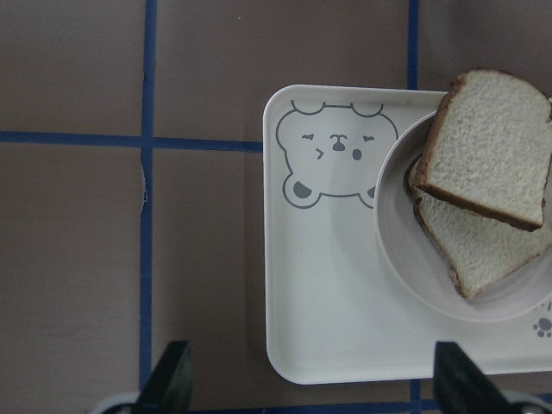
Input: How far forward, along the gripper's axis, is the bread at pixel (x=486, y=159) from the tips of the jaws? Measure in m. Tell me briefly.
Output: About 0.166 m, forward only.
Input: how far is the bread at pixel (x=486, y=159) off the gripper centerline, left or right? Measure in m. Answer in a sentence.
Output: It's 0.150 m to the right.
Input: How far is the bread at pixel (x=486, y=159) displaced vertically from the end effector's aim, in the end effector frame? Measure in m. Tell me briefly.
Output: 0.078 m up in the wrist view.
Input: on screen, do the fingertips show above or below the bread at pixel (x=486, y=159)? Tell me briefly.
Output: In the 2D image, the fingertips are below the bread at pixel (x=486, y=159).
